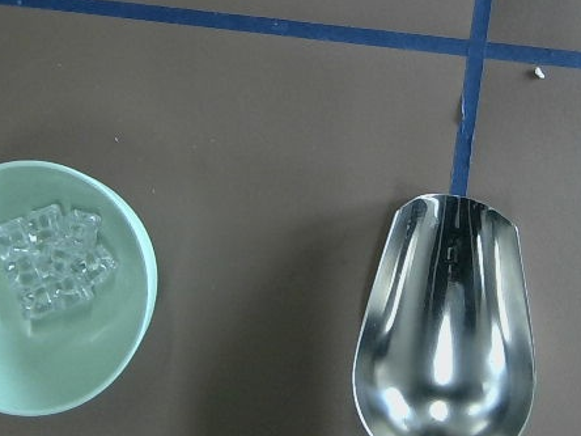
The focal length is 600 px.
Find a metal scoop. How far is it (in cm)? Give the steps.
Position in the image: (444, 346)
Opposite edges: (360, 335), (531, 335)
Span in the image = 531 - 360 = 171 px
Actual span ≈ 9.6 cm
Distance from the camera = focal length × actual span / span in the image = 600 × 9.6 / 171 = 33.7 cm
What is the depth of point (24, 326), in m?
0.36
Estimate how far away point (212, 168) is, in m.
0.37
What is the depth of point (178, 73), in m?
0.38
